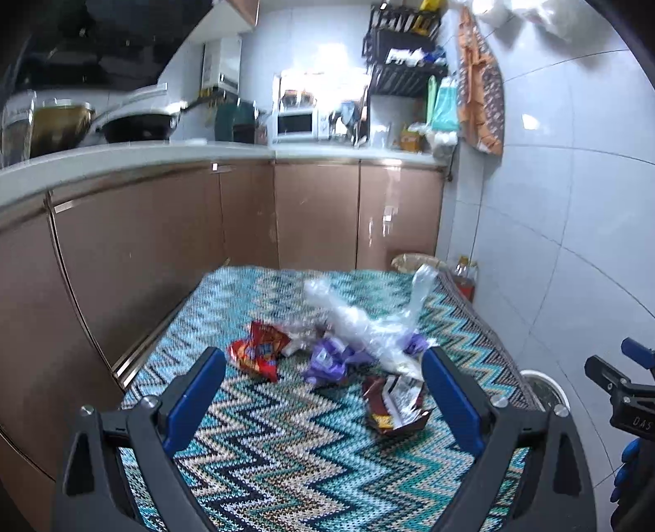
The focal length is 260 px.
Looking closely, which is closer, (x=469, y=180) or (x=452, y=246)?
(x=469, y=180)

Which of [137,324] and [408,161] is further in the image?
[408,161]

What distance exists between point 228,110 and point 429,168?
3.674ft

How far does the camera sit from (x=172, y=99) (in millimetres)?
995

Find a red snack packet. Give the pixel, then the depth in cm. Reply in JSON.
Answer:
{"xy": [257, 351], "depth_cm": 30.8}

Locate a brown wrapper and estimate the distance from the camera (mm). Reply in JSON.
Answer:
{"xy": [393, 405], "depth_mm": 243}

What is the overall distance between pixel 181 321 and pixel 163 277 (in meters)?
0.148

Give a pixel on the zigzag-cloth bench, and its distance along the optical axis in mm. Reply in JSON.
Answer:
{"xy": [286, 461], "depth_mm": 200}

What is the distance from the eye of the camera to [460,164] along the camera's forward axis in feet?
3.260

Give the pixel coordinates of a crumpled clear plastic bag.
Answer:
(364, 325)

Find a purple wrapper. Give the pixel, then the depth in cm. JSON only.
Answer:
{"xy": [327, 362], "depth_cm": 28.1}

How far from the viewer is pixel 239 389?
0.944 feet

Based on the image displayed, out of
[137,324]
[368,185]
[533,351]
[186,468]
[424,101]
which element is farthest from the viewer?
[424,101]

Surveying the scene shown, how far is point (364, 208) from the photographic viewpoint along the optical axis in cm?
130.4

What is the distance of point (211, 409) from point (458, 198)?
121.9 cm

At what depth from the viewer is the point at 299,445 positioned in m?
0.220

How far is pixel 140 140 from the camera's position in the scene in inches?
24.72

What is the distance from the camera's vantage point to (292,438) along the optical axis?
0.747 ft

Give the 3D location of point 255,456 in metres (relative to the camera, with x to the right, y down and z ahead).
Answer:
(-0.075, 0.197, 0.202)

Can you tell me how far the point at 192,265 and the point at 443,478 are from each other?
2.264 feet

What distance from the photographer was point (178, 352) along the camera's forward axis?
1.099ft

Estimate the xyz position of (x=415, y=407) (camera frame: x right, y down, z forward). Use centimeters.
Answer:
(10.9, 17.2, 26.1)
